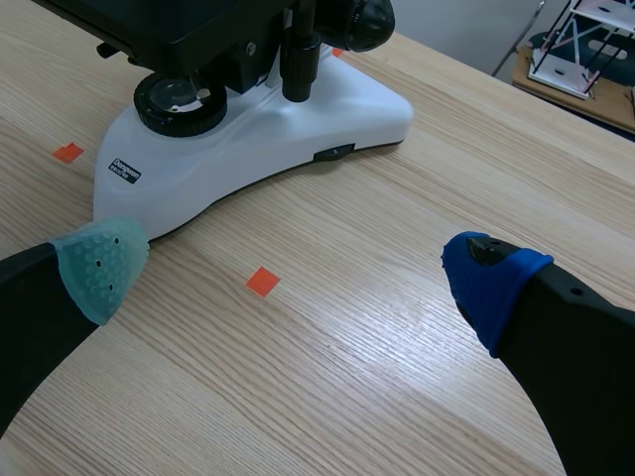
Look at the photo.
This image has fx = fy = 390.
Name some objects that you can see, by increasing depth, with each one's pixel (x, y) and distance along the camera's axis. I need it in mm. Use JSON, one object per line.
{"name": "orange tape square", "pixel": [263, 281], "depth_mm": 304}
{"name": "orange tape square", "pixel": [67, 154], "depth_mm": 341}
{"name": "white metal rack", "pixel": [573, 78], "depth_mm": 1130}

